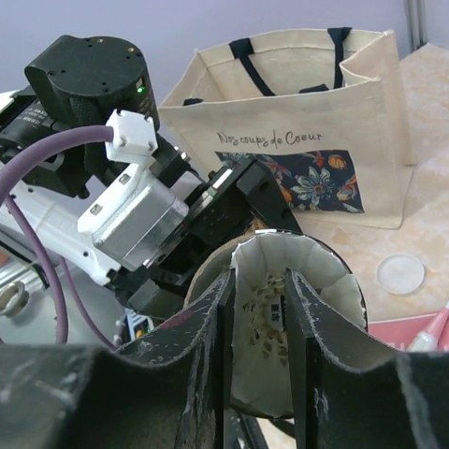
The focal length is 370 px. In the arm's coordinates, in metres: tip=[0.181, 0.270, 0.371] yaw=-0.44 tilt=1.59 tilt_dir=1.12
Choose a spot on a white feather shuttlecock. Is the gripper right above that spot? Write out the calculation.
White feather shuttlecock: pixel (338, 291)
Going straight down, the gripper lands at: (261, 277)
Gap right in the picture ≈ 0.028 m
Gap up in the picture ≈ -0.006 m
Picture right, in the arm's axes = (cos(yaw), sin(yaw)) = (cos(-0.44), sin(-0.44)) = (0.905, -0.426)
Picture up, in the arm's axes = (-sin(yaw), cos(yaw)) = (0.426, 0.905)
Move = gap right × picture right + gap up × picture up = 0.028 × (0.905, -0.426) + (-0.006) × (0.426, 0.905) = (0.023, -0.017) m
Target = tip + move = (0.181, 0.270) + (0.023, -0.017) = (0.204, 0.253) m
Distance to move = √(0.023² + (-0.017)²) = 0.029 m
Lined up (within 0.02 m)? 0.029 ≥ 0.02, so no
